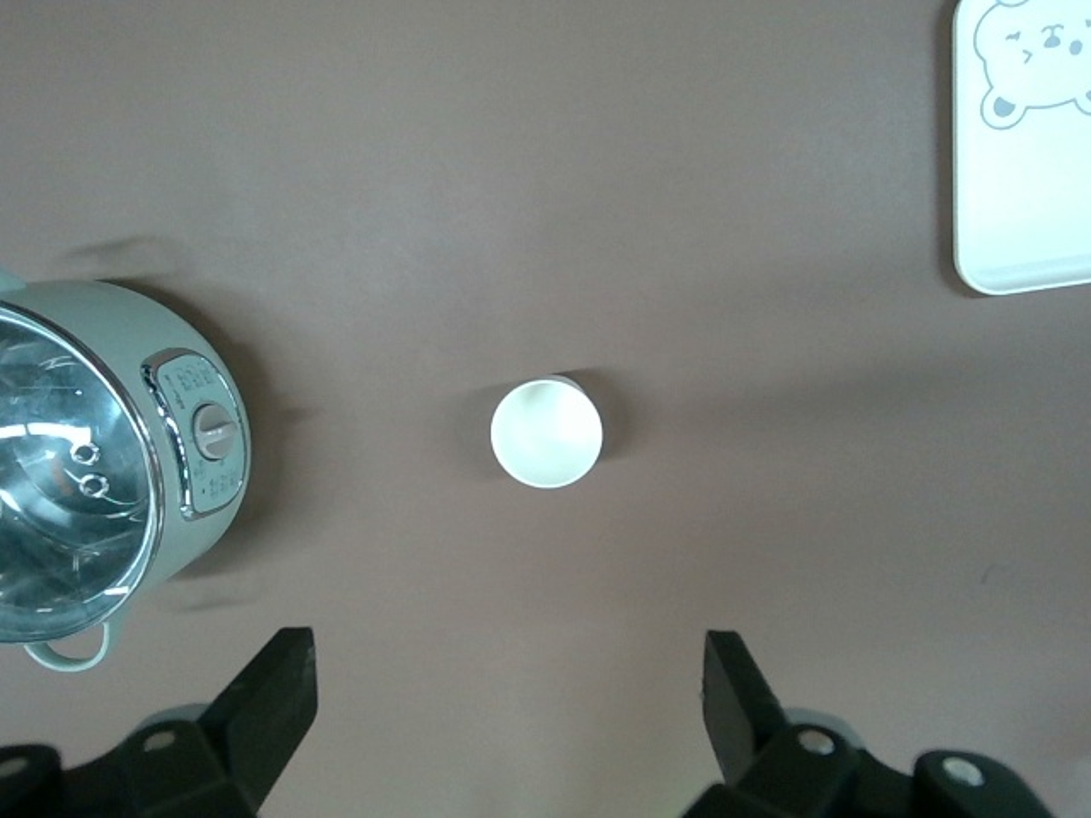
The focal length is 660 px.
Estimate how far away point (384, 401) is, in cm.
54.5
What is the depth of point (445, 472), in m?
0.56
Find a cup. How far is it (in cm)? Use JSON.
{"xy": [548, 425], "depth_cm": 49.3}
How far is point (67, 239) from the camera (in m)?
0.53
